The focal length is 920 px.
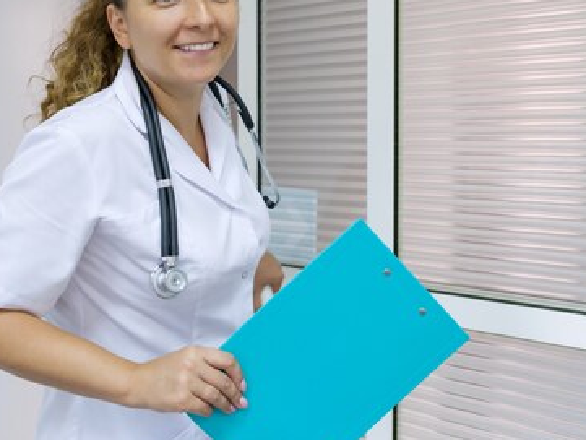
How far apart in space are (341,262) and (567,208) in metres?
0.49

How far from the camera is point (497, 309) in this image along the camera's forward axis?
4.94ft

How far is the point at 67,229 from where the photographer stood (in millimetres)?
1110

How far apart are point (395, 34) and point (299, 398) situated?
765 millimetres

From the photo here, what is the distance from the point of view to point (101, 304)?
1.20 metres

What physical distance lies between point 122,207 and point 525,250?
67cm

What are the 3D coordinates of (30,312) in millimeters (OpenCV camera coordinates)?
(-319, 112, 1130)

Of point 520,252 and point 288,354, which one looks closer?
point 288,354

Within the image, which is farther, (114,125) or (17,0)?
(17,0)

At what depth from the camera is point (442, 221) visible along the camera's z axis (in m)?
1.60

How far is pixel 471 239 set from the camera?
1551 mm

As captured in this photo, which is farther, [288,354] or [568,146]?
[568,146]

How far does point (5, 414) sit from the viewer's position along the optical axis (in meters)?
2.23

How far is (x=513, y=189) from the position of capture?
1.49 metres

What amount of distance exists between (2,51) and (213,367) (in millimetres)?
1387

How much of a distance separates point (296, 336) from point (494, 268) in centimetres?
53

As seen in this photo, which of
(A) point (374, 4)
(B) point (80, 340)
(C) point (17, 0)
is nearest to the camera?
(B) point (80, 340)

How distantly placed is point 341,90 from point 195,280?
0.68 meters

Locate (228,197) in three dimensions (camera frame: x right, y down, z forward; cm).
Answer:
(-9, -3, 126)

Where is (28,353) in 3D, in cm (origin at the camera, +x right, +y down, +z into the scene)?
(-31, 15, 108)

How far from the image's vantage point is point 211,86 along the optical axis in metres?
1.43

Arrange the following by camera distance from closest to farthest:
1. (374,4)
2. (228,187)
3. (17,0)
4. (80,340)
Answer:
(80,340), (228,187), (374,4), (17,0)

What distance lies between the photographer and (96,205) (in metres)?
1.13
